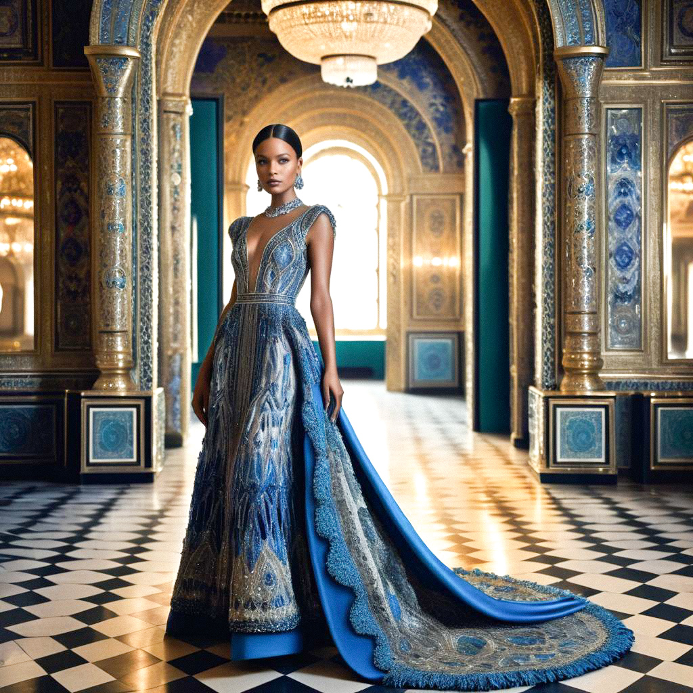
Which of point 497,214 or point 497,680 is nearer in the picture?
point 497,680

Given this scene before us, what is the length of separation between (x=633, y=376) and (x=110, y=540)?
428cm

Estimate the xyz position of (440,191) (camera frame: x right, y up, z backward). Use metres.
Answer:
(1.47, 2.42, -15.68)

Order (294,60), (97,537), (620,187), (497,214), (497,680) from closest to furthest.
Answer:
(497,680), (97,537), (620,187), (497,214), (294,60)

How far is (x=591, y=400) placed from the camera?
758 cm

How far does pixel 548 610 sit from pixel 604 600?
60cm

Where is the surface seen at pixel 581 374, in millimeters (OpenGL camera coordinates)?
(1787, -213, -7656)

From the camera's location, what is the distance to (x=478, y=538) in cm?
560

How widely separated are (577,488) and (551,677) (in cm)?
419

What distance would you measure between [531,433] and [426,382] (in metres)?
7.69

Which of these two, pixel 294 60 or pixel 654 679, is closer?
pixel 654 679

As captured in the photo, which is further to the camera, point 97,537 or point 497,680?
point 97,537

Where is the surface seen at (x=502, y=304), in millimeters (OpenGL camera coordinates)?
(1628, 441, -10516)

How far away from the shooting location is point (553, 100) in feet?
26.5

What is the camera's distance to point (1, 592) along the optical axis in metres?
4.50

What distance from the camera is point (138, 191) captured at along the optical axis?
780 cm

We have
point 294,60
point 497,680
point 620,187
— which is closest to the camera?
point 497,680

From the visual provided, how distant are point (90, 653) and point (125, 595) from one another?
2.57 feet

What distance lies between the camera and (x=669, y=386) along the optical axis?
7820 millimetres

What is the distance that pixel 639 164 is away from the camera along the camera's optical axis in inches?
310

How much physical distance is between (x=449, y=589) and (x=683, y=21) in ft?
19.0

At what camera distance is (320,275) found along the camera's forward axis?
3742 mm

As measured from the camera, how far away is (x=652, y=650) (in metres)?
3.66
